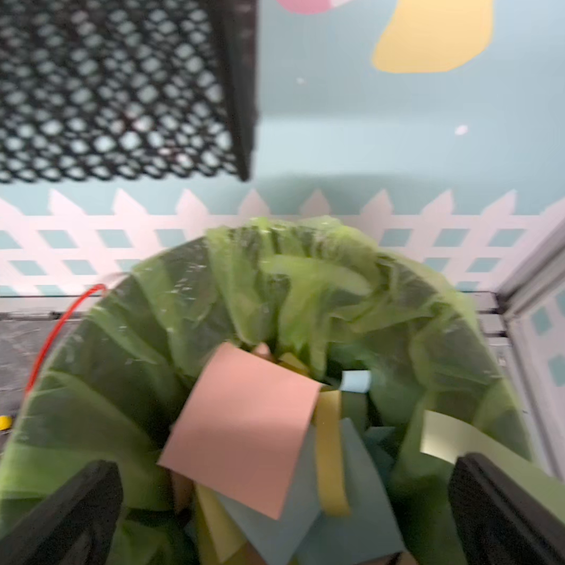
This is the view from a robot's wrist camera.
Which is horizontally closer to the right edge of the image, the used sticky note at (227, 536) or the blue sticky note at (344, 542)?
the blue sticky note
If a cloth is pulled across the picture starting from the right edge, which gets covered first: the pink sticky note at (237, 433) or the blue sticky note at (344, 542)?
the blue sticky note
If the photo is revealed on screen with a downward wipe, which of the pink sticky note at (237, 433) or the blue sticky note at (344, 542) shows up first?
the pink sticky note
